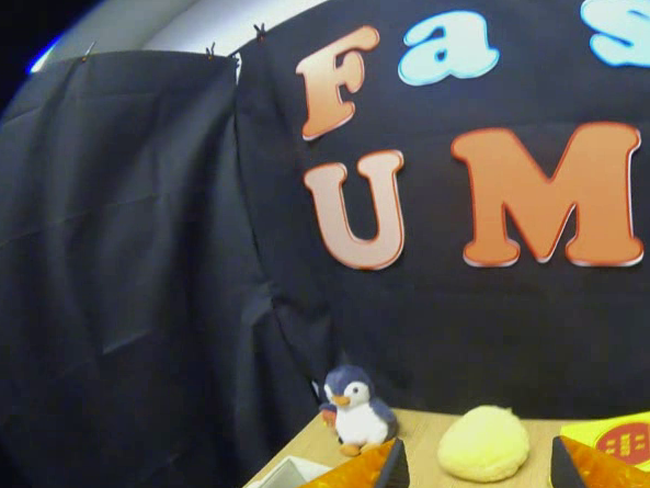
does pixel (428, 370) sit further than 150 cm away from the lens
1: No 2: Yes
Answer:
1
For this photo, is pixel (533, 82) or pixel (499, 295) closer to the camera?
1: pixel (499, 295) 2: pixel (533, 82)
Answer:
2
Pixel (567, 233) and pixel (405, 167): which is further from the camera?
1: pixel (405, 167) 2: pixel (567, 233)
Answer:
1
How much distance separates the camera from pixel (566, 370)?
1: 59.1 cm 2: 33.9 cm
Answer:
1
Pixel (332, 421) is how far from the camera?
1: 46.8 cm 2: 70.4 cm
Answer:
2
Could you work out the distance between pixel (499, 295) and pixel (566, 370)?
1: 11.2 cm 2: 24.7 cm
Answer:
2
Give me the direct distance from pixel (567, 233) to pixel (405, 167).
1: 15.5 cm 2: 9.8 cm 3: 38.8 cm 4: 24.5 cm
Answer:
3
